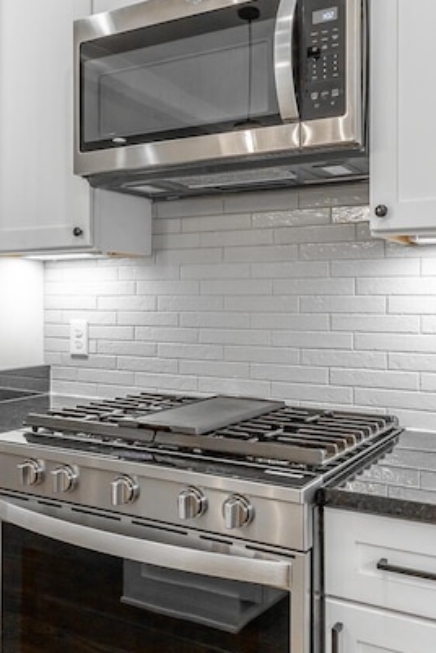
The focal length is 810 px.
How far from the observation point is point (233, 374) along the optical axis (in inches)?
94.9

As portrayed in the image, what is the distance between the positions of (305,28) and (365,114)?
0.79 feet

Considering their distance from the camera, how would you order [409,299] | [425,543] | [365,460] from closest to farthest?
1. [425,543]
2. [365,460]
3. [409,299]

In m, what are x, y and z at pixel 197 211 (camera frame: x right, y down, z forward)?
(-0.07, -0.35, 2.45)

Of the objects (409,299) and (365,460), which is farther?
(409,299)

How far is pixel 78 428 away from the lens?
1888mm

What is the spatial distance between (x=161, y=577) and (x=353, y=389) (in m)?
0.80

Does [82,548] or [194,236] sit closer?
[82,548]

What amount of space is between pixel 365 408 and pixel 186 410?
0.50 meters

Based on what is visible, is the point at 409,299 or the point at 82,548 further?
the point at 409,299

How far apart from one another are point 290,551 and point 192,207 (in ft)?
4.02

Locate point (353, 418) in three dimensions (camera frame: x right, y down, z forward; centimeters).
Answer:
(34, 23, 210)

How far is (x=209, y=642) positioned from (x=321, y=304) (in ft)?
3.18

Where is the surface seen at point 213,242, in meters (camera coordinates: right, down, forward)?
(-0.02, -0.26, 2.43)

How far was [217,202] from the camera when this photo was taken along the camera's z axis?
7.94ft

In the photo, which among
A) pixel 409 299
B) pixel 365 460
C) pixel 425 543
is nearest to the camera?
pixel 425 543

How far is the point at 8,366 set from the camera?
264 centimetres

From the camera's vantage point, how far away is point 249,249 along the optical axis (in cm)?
237

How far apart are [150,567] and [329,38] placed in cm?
121

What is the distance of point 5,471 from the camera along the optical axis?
192 centimetres

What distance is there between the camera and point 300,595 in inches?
60.5

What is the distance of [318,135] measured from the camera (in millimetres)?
1801

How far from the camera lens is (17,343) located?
8.78 feet
